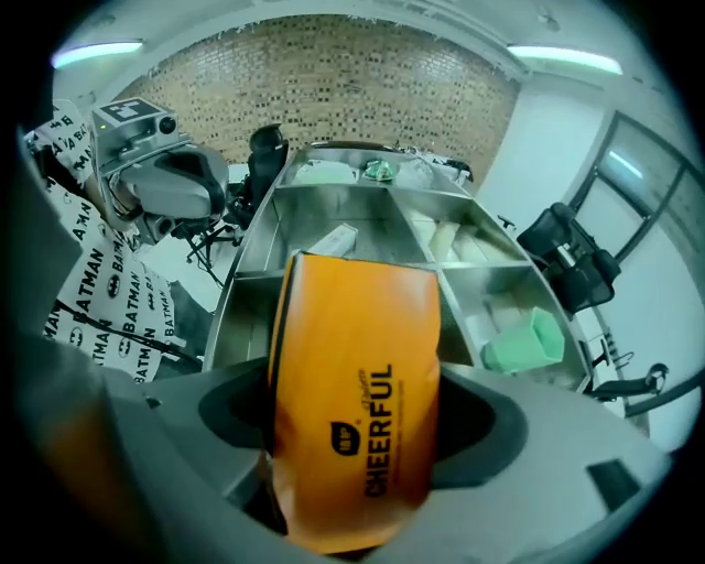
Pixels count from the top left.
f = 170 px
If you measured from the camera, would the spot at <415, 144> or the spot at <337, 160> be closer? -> The spot at <337, 160>.
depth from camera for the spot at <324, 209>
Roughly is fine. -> About 0.33 metres.
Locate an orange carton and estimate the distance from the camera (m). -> <353, 409>, 0.07 metres
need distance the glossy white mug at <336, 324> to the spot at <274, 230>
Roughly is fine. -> I don't see any glossy white mug in this image.
